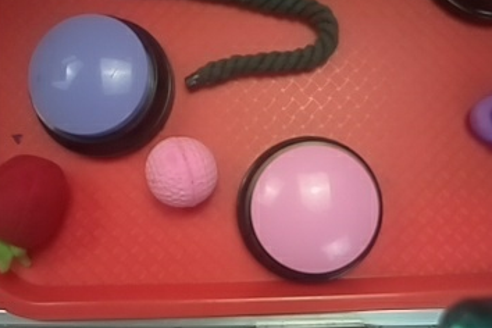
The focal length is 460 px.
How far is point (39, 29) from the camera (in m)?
0.29
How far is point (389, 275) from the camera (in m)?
0.29
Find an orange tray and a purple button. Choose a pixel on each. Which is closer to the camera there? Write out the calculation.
Orange tray: at (480, 223), depth: about 29.2 cm
Purple button: at (91, 75), depth: about 25.8 cm
Compare the depths: 25.8 < 29.2
Answer: purple button
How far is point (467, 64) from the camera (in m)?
0.29
